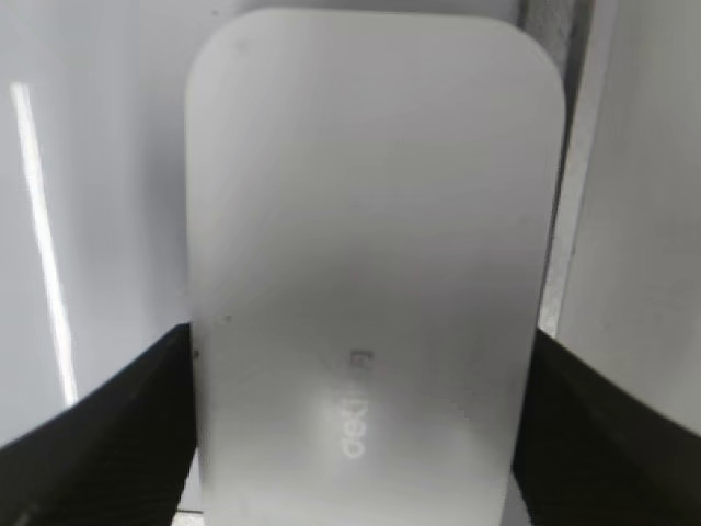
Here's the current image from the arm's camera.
Depth check: which is nearer the camera, the surface at <515, 189> or the surface at <173, 147>? Tell me briefly.
Should be the surface at <515, 189>.

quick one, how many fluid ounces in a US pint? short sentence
A US pint is 16 US fluid ounces.

Guess how far the surface at <507, 302> is from the lens. Report lengths in meters. A rough figure will do. Tell me briefly.
Close to 0.10 m.

Say the depth of the spot at <367, 275>. Report lengths in meters. A rough figure will do. Tell me briefly.
0.09 m, roughly.

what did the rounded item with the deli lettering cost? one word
Unknown

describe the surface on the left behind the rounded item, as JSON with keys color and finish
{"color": "grey", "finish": "smooth and shiny"}

Depth comparison between the surface at <613, 338> and the surface at <239, 487>: which is farther? Answer in a sentence.
The surface at <613, 338> is more distant.

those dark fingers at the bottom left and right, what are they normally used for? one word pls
Gripping

